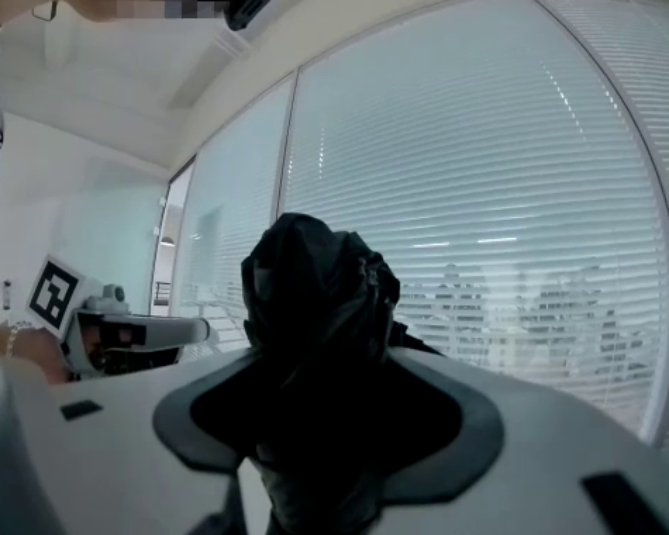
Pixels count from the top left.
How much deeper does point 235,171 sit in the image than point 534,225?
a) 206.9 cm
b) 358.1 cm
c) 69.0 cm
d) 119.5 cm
c
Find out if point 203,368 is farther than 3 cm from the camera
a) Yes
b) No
a
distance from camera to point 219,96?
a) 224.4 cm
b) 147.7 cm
b
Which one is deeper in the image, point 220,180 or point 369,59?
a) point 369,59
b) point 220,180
b
